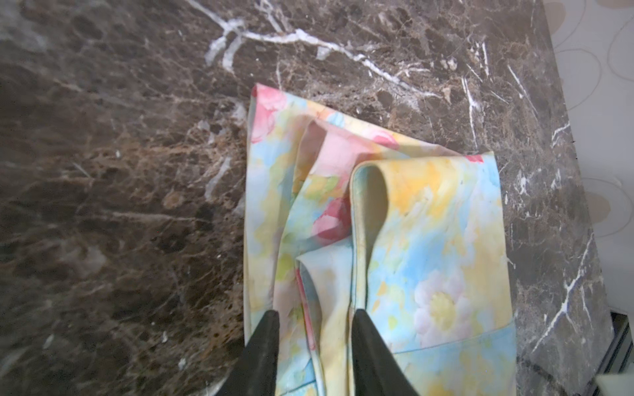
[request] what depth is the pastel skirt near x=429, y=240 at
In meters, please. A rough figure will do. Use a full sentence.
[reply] In camera coordinates, the pastel skirt near x=429, y=240 has a depth of 0.14 metres.
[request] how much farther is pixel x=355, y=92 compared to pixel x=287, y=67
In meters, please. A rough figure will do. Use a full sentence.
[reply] The additional distance from the camera to pixel x=355, y=92, beyond pixel x=287, y=67, is 0.02 metres.
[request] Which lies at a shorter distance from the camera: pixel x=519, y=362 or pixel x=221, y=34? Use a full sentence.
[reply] Of pixel x=221, y=34 and pixel x=519, y=362, the one nearer the lens is pixel x=221, y=34.
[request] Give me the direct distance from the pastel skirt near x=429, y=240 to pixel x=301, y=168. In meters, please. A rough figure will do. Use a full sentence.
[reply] Measured in 3D, the distance from the pastel skirt near x=429, y=240 to pixel x=301, y=168 is 0.09 metres.
